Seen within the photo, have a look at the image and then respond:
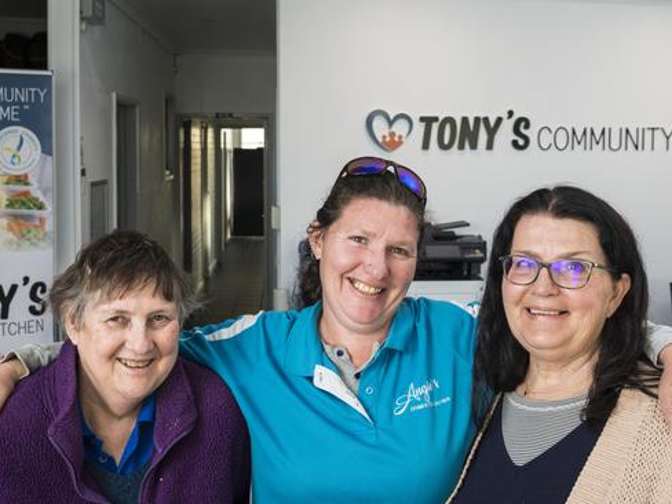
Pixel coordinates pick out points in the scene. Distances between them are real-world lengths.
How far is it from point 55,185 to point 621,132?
3610 millimetres

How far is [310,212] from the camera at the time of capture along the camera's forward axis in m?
4.89

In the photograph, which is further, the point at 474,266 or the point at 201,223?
the point at 201,223

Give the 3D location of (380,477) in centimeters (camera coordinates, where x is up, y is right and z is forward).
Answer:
(-47, 9, 161)

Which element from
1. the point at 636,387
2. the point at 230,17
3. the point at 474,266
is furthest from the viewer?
the point at 230,17

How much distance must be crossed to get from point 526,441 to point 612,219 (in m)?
0.46

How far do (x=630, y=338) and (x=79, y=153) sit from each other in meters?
3.94

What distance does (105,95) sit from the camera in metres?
5.64

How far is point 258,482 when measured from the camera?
5.56 ft

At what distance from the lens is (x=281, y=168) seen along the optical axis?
4820mm

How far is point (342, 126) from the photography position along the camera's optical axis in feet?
15.9

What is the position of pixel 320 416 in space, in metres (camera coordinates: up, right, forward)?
(-0.36, -0.03, 1.68)

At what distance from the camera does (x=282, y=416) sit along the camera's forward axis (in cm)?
170

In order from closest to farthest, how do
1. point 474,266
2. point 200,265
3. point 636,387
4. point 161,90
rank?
point 636,387
point 474,266
point 161,90
point 200,265

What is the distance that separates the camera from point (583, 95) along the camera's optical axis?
5.07 m

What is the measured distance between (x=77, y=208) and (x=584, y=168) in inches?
128

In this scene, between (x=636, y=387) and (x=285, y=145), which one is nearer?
(x=636, y=387)

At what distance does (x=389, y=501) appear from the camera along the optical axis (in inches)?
63.4

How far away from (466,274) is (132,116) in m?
3.72

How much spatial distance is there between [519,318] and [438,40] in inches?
143

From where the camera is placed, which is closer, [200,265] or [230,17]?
[230,17]

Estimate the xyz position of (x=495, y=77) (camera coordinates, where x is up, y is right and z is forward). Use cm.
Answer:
(110, 101, 497)

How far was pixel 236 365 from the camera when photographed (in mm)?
1781
